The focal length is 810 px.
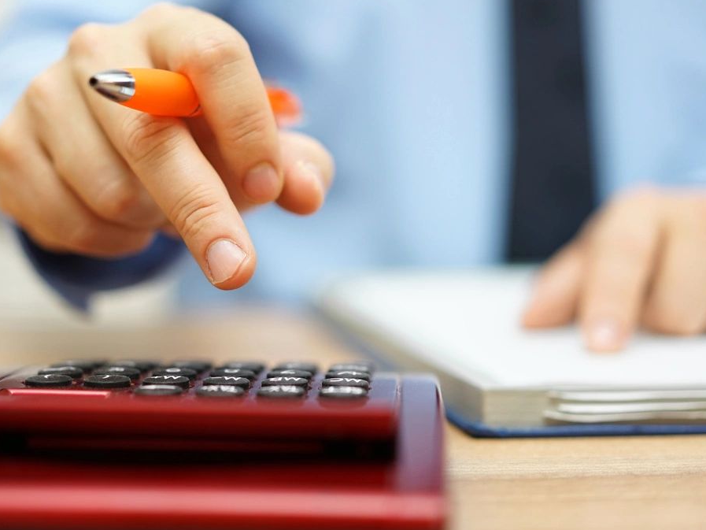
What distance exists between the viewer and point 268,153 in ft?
0.92

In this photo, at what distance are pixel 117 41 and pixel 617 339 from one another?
25 cm

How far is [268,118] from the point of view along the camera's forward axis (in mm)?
275

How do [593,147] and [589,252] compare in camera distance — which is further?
[593,147]

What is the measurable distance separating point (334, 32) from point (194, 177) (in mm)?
500

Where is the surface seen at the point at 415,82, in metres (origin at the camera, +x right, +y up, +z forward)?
(0.06, 0.17, 0.74)

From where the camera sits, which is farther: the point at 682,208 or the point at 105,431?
the point at 682,208

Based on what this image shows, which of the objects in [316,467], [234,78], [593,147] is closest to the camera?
[316,467]

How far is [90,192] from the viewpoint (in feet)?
1.03

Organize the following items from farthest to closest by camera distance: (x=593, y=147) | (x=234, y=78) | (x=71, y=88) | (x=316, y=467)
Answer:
(x=593, y=147) > (x=71, y=88) > (x=234, y=78) > (x=316, y=467)

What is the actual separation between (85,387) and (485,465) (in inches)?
4.9

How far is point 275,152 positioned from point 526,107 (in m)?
0.48

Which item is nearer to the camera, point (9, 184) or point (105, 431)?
point (105, 431)

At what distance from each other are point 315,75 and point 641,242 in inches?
16.0

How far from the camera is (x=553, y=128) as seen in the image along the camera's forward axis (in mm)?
719

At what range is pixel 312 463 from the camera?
0.67ft

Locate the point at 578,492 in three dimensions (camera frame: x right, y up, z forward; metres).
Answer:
(0.06, -0.06, 0.23)

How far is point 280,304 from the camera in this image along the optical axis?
0.72 m

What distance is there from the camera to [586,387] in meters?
0.29

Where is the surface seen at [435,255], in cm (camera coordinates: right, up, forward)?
(8, 1, 77)

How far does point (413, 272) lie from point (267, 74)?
0.25 metres

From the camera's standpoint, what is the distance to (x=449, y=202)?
754 mm

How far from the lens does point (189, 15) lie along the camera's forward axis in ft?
0.96
